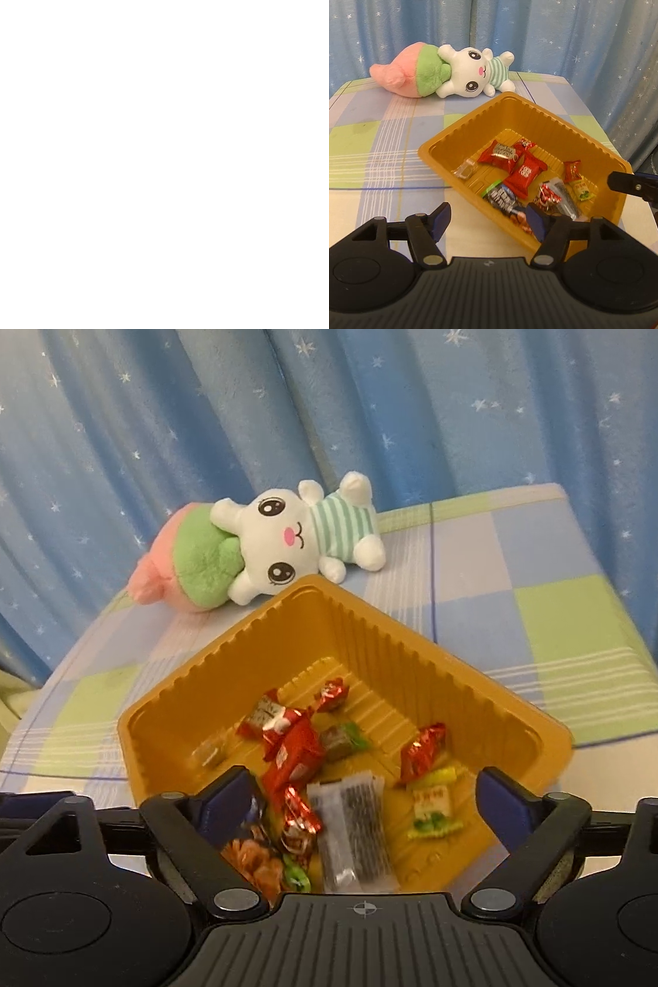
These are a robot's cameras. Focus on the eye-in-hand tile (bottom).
required jaw opening for the small red candy seen at <423, 752> - 2.3cm.
object length the small red candy seen at <423, 752> - 4.1cm.
farther of the dark striped packet seen at <356, 829> and the golden plastic tray seen at <394, 639> - The golden plastic tray.
farther from camera (the yellow-green candy seen at <433, 805> vs the white bunny plush seen at <272, 545>) - The white bunny plush.
